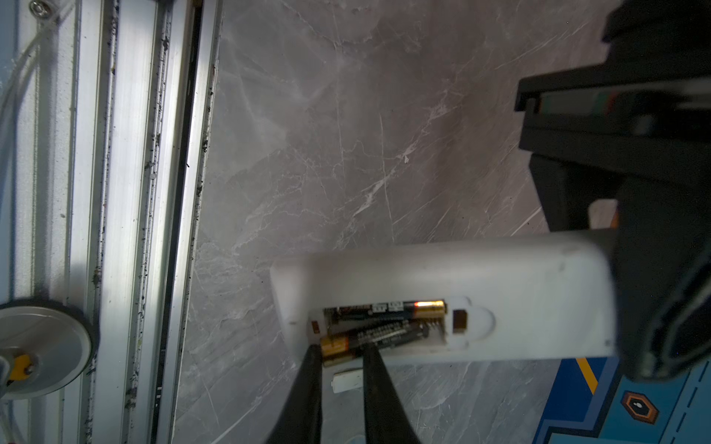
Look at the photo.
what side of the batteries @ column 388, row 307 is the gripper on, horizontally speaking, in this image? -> left
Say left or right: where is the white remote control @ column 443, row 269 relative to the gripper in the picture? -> right
